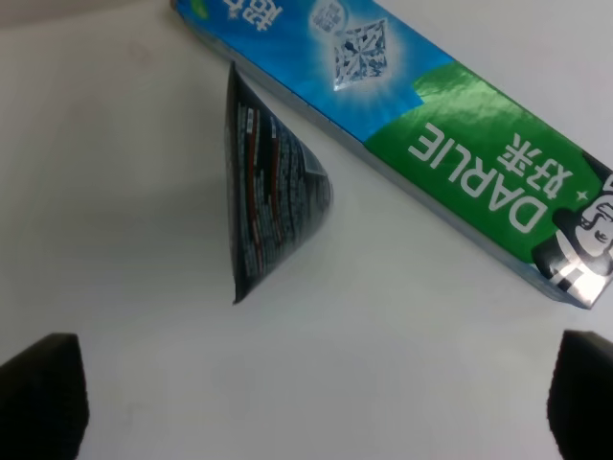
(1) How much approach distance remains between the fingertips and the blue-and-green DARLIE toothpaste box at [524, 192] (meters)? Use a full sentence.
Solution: Along the gripper's pointing direction, the blue-and-green DARLIE toothpaste box at [524, 192] lies ahead of the fingertips by 0.143 m.
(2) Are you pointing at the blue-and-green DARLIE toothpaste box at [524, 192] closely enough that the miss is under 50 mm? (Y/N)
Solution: N.
